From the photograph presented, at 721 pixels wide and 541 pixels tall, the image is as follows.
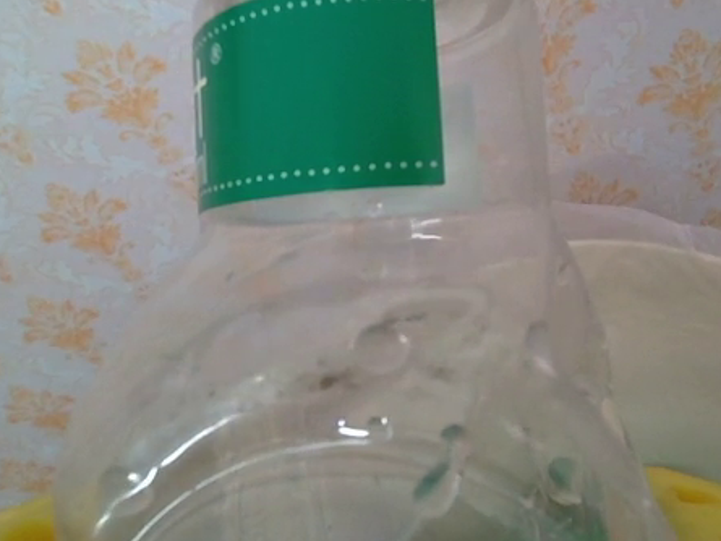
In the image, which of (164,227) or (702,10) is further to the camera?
(164,227)

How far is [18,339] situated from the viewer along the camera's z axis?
0.46 meters

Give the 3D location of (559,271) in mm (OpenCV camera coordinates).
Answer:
(86, 0, 268)

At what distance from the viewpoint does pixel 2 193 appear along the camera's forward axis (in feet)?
1.26

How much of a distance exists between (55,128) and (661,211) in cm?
35.9

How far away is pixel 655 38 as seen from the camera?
31.6 cm

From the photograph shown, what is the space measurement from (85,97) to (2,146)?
60mm

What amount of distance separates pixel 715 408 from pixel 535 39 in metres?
0.20

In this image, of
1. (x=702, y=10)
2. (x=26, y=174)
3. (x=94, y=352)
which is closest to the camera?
(x=702, y=10)

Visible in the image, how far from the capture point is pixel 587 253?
25.5 centimetres

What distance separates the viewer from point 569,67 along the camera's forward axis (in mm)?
328

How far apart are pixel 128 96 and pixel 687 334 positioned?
0.30 metres

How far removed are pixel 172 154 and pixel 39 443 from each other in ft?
0.97

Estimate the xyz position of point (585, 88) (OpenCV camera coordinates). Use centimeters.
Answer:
(12.4, -10.0, 33.5)

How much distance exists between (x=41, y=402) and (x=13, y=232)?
0.518 feet

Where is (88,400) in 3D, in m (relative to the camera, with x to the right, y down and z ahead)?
(-0.203, 0.097, 0.495)

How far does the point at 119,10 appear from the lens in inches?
12.45

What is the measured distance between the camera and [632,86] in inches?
13.13

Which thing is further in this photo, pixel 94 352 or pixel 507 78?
pixel 94 352

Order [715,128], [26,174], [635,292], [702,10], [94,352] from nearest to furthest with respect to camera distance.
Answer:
[635,292], [702,10], [715,128], [26,174], [94,352]

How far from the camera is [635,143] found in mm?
355

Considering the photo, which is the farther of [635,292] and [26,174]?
[26,174]

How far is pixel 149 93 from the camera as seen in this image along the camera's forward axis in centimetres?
34.3
